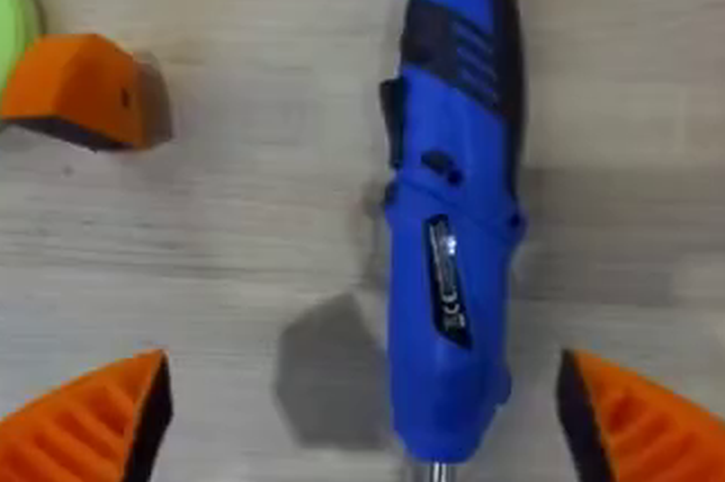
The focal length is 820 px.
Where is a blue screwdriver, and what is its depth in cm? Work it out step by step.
Pixel: (451, 100)
Opposite edges: (390, 229), (523, 229)
Size in pixels = 523 − 390 = 133 px
Real size ≈ 5.2 cm
Depth = focal length × real size ÷ size in pixels = 820 × 5.2 ÷ 133 = 32.1 cm
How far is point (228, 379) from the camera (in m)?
0.364
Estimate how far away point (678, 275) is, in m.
0.344
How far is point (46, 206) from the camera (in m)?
0.362
